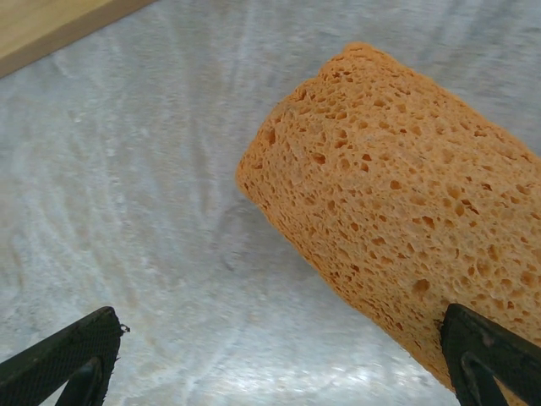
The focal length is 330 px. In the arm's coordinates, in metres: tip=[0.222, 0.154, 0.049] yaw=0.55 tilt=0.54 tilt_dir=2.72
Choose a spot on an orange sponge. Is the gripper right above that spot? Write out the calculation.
Orange sponge: pixel (397, 228)
Spot straight below the gripper: (315, 285)
Offset right in the picture ≈ 0.031 m
Offset up in the picture ≈ 0.028 m
Picture right, in the arm's axes = (cos(yaw), sin(yaw)) = (cos(0.55), sin(0.55)) = (0.853, 0.523)
Picture up, in the arm's axes = (-sin(yaw), cos(yaw)) = (-0.523, 0.853)
Move = offset right × picture right + offset up × picture up = 0.031 × (0.853, 0.523) + 0.028 × (-0.523, 0.853) = (0.012, 0.040) m
Goal = tip + move = (0.222, 0.154) + (0.012, 0.040) = (0.234, 0.194) m
Distance to move = √(0.012² + 0.040²) = 0.042 m
Lined up (within 0.02 m)? 0.042 ≥ 0.02, so no
